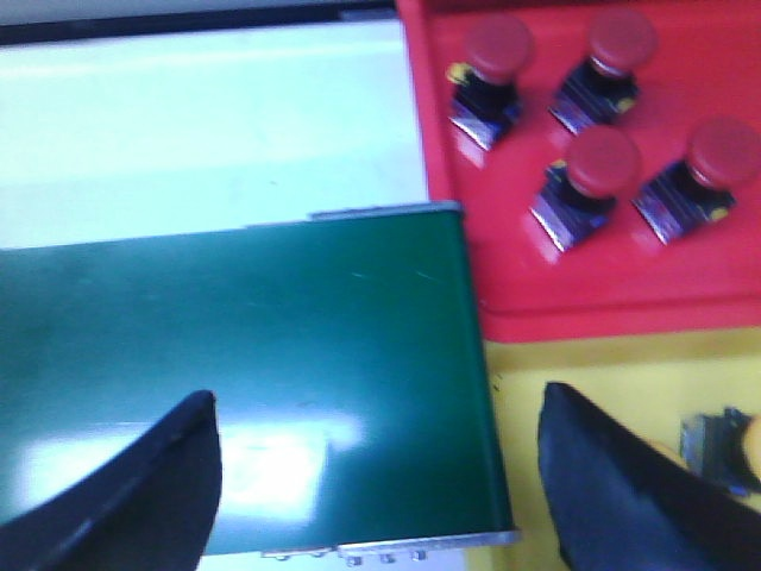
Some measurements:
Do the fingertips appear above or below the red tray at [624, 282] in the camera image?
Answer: Below
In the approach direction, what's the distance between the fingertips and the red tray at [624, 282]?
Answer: 236 millimeters
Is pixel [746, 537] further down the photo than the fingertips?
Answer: Yes
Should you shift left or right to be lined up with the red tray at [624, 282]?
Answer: Right
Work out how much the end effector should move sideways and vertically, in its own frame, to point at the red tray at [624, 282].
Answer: Right 146 millimeters and down 61 millimeters
